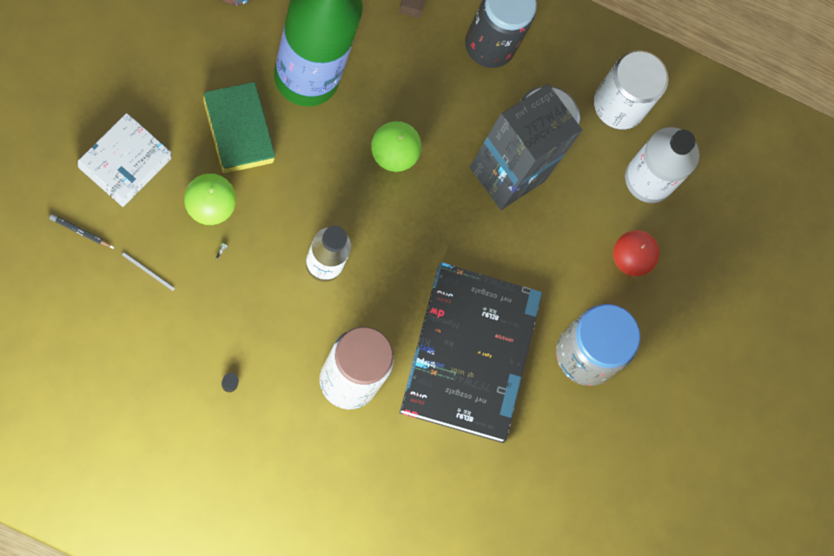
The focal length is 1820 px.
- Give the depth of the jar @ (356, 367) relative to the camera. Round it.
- Roughly 2.2 m
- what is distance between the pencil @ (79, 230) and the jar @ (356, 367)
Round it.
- Roughly 0.4 m
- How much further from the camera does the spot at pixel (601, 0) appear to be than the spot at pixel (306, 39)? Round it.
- Roughly 1.2 m
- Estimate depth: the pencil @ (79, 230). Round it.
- Roughly 2.3 m
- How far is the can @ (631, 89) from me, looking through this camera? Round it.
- Roughly 2.4 m
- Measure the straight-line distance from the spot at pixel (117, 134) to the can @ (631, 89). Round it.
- Roughly 0.7 m
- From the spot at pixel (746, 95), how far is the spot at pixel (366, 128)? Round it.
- Roughly 0.5 m
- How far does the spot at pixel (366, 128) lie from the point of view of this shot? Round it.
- Roughly 2.4 m
